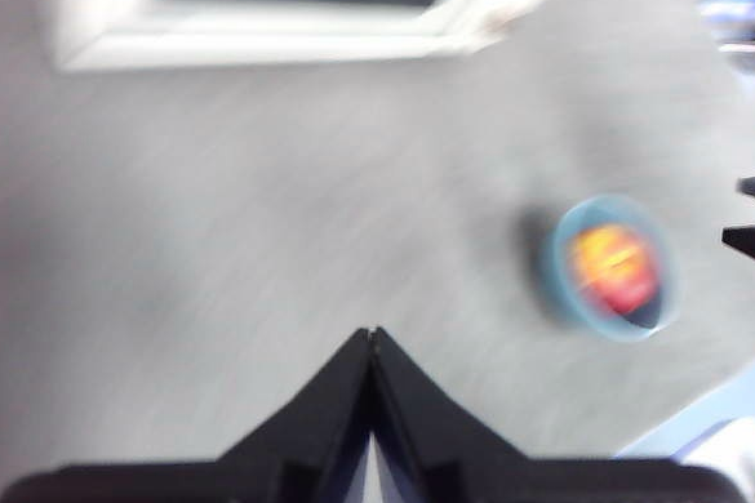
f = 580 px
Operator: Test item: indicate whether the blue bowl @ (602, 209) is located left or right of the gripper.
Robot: right
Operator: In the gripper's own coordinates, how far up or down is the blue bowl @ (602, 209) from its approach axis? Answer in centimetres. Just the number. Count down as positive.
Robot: 9.3
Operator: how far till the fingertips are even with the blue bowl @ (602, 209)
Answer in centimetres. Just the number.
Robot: 38.2
